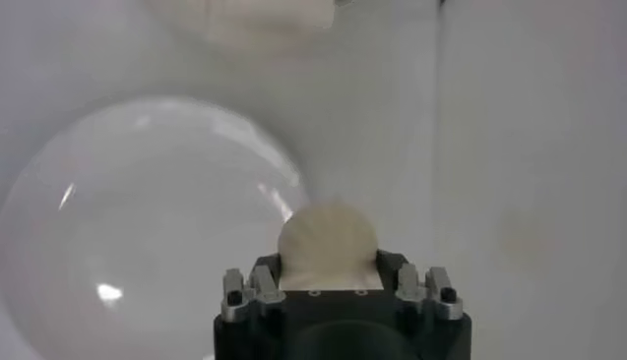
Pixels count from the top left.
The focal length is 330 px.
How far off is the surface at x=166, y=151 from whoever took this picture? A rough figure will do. Approx. 36 centimetres.
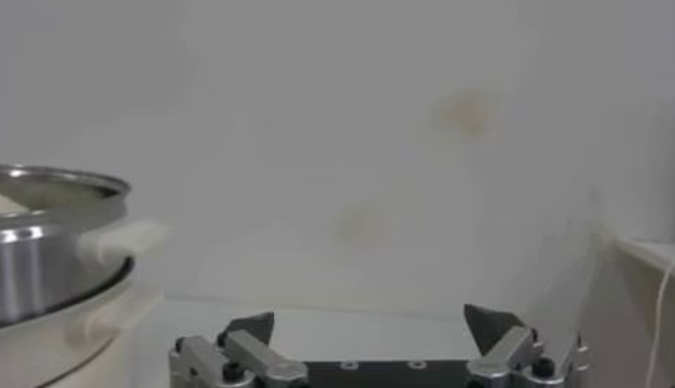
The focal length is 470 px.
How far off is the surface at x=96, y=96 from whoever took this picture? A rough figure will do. Approx. 72 centimetres.
